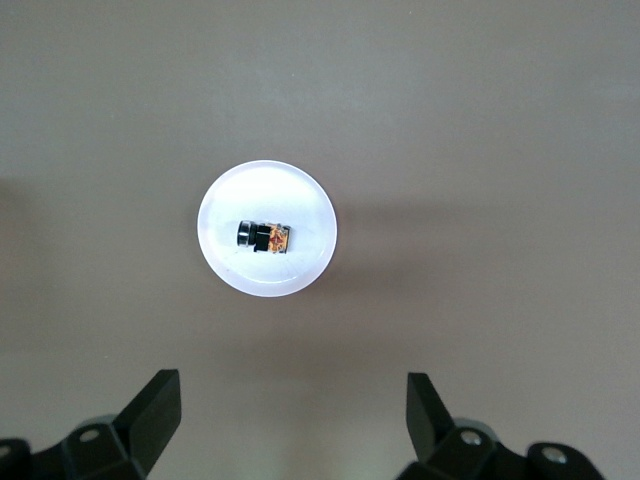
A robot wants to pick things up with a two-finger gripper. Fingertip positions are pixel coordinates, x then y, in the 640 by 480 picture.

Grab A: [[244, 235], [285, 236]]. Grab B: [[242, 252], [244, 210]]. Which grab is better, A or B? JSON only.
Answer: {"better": "B", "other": "too_narrow"}

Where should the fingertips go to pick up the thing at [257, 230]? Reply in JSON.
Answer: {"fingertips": [[262, 255], [267, 215]]}

